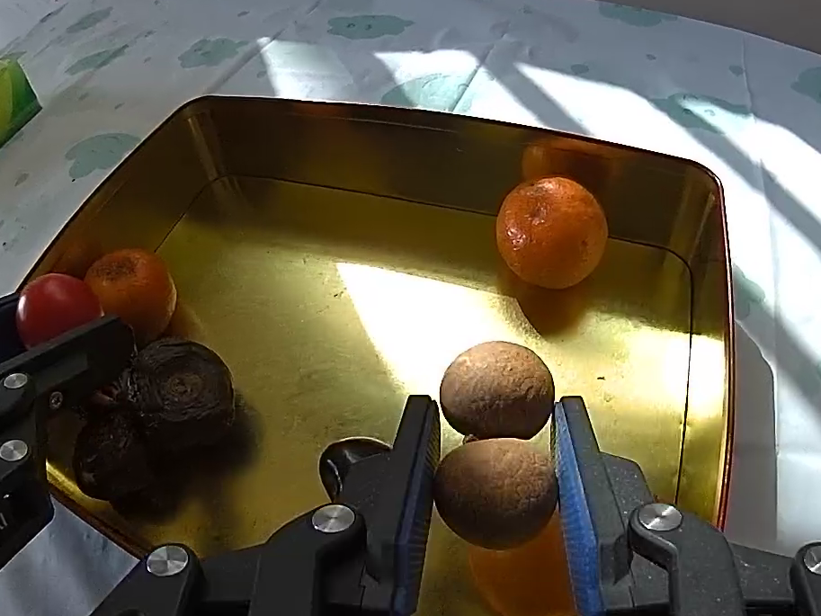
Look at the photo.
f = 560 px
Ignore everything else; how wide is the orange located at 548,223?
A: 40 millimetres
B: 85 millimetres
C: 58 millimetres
A: 40 millimetres
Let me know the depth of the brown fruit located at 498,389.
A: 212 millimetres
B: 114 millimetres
B: 114 millimetres
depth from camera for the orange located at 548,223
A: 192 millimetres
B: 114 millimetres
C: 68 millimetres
A: 192 millimetres
